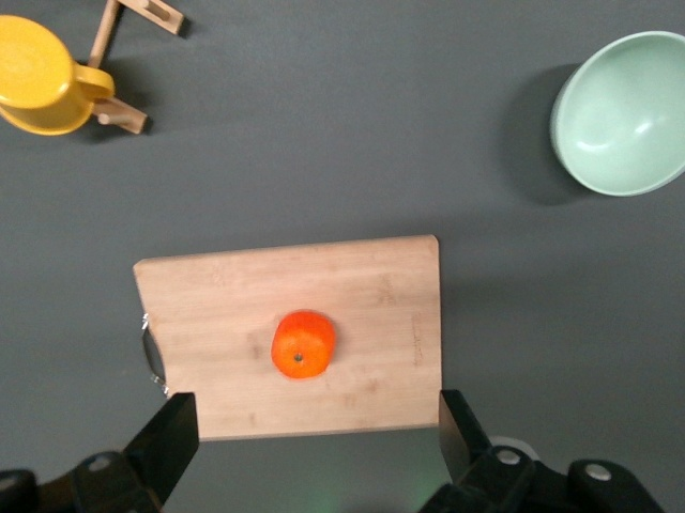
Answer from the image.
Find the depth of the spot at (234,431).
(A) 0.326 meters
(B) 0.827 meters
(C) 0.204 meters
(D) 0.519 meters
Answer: D
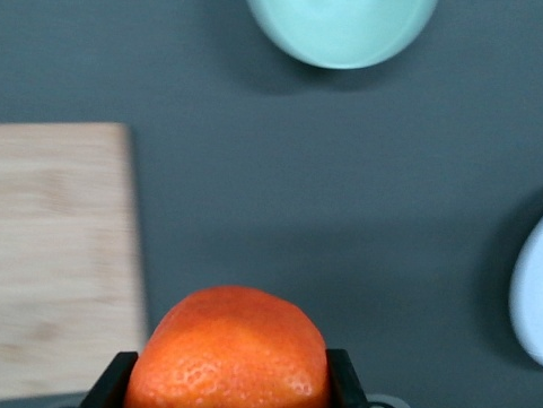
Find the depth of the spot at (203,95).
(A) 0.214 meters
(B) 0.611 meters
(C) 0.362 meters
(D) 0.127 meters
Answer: C
